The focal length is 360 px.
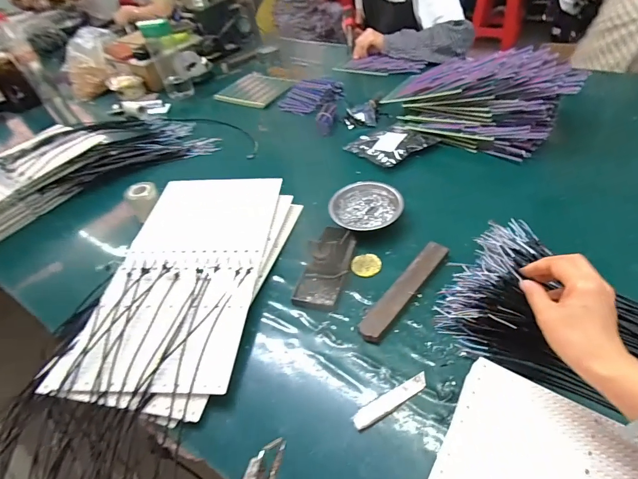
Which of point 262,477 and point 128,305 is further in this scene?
point 128,305

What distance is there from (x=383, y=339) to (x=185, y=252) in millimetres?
355

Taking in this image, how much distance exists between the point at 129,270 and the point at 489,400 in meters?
0.550

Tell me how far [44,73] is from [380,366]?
142.1cm

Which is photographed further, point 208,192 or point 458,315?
point 208,192

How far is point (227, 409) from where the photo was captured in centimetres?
44.2

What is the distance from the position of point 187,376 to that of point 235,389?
0.205 ft

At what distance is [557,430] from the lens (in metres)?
0.335

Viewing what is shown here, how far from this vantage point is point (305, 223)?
2.292ft

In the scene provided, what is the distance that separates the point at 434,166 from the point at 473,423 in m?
0.532

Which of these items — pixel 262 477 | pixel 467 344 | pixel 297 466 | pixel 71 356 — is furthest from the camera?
pixel 71 356

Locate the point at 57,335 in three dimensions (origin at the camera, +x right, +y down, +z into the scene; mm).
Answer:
(-397, 148, 572)

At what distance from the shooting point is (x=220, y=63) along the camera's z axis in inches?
53.24

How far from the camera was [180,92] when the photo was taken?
3.972 ft

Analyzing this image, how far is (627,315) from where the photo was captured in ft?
1.336

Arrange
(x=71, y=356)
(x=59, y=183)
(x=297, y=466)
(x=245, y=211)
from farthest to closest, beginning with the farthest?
(x=59, y=183) → (x=245, y=211) → (x=71, y=356) → (x=297, y=466)

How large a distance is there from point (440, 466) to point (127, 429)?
38.1 cm

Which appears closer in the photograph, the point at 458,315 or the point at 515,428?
the point at 515,428

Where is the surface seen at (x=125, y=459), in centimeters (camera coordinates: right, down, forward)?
(-23.9, 27.5, 45.1)

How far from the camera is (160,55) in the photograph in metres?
1.154

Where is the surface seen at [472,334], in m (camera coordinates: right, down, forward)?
(0.206, 0.126, 0.457)

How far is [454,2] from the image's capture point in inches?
43.40

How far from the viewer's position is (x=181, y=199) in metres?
0.719
